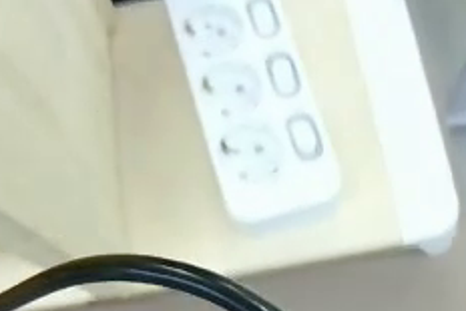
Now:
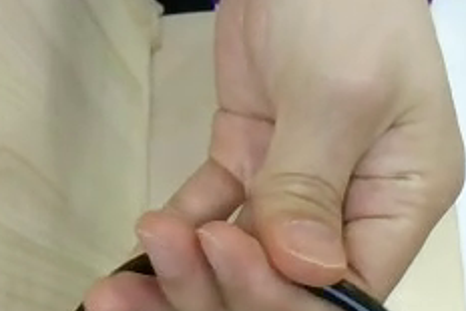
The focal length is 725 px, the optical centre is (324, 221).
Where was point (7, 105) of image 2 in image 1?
[19, 43]
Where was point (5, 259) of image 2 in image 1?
[25, 155]
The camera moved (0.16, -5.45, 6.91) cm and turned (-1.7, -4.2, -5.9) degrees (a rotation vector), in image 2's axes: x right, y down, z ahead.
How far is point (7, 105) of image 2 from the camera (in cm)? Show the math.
In image 1: (19, 43)
Lens distortion: too large to triangulate
Depth by eye ≈ 20.1 cm
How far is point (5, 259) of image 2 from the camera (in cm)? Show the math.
In image 1: (25, 155)
Lens distortion: too large to triangulate
Depth by eye ≈ 19.7 cm
